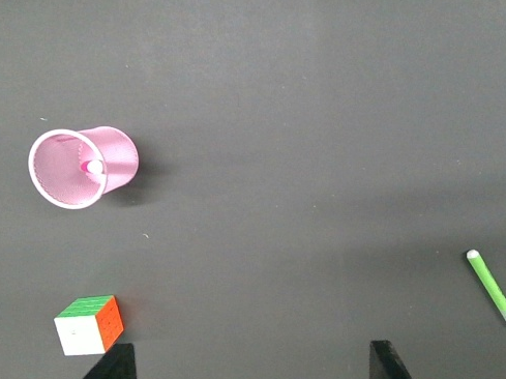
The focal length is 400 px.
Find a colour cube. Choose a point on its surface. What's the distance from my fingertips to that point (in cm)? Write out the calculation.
Where the fingertips would meet: pixel (254, 367), depth: about 16.4 cm
Colour cube: pixel (88, 324), depth: about 54.0 cm
Forward = object depth - fingertip depth = 54.0 - 16.4 = 37.6 cm
Right of the fingertips: about -24.9 cm
Down from the fingertips: about 8.5 cm
Straight-line distance = sqrt(forward^2 + right^2 + down^2) = sqrt(37.6^2 + (-24.9)^2 + 8.5^2) = 45.9 cm
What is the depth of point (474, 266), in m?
0.528
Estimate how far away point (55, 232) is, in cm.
57.2
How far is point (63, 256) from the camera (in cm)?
58.1
